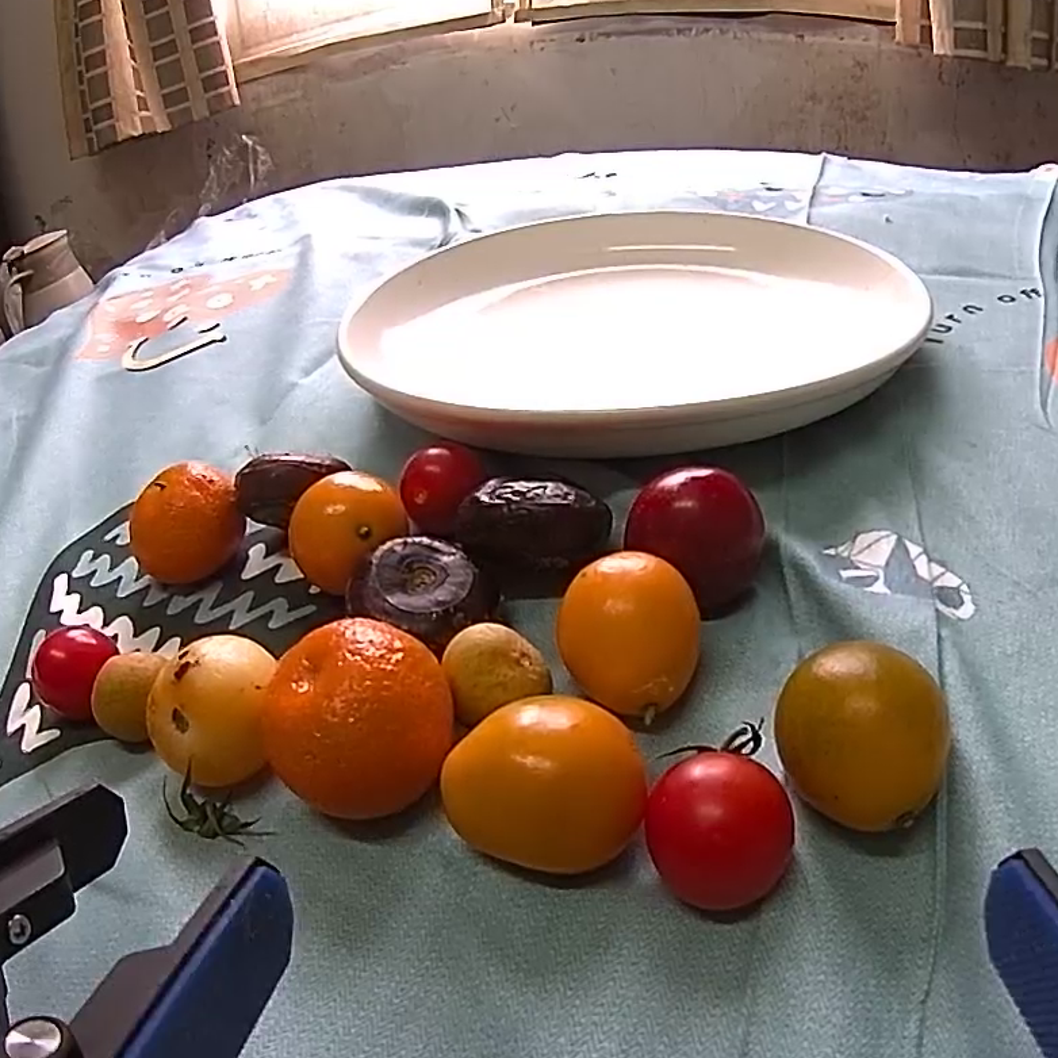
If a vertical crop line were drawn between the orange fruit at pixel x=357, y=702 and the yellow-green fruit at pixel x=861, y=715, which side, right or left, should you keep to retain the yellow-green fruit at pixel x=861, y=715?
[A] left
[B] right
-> B
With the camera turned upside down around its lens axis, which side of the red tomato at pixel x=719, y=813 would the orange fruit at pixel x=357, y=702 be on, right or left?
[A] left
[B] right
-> B
